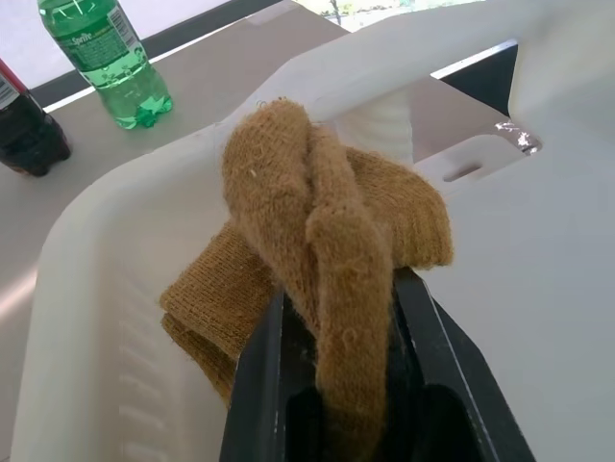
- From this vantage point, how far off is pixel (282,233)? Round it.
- approx. 6 cm
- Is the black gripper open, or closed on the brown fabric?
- Closed on the fabric
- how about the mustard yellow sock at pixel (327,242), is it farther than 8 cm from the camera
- no
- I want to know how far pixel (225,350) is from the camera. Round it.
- approx. 9 cm
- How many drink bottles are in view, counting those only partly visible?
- Two
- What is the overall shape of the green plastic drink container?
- Roughly cylindrical
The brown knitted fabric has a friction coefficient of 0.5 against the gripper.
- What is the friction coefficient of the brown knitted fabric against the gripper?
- The fabric's friction coefficient against the gripper is 0.5.
